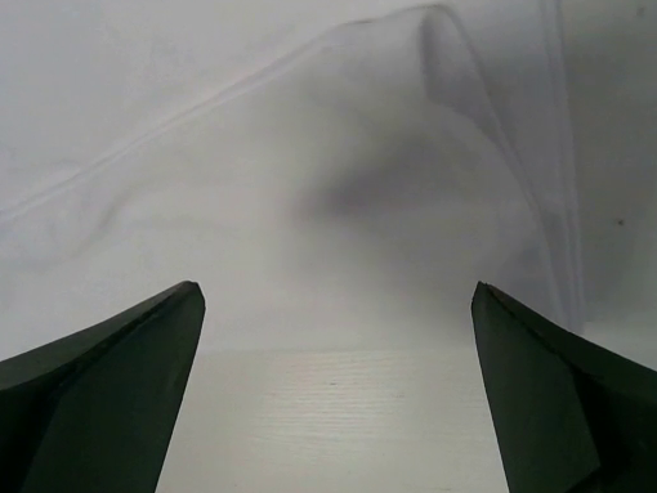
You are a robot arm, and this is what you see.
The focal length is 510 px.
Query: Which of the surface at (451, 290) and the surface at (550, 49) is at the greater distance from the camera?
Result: The surface at (451, 290) lies farther out.
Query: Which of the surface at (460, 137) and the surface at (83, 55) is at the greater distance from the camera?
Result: The surface at (83, 55) lies farther out.
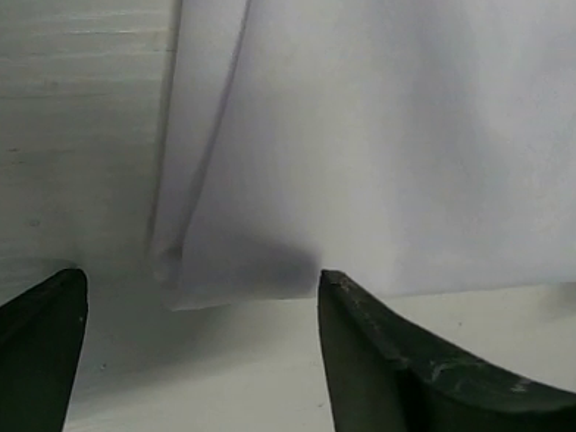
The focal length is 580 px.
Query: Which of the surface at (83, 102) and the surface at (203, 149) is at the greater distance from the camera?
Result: The surface at (203, 149) lies farther out.
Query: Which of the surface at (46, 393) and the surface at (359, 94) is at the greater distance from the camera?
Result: The surface at (359, 94) lies farther out.
